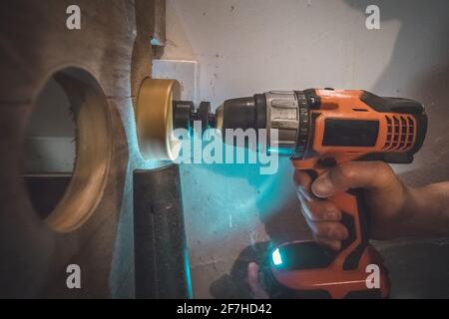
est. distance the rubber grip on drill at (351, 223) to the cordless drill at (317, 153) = 91 mm.
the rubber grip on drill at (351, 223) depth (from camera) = 349 mm.
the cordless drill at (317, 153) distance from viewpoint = 327 mm.
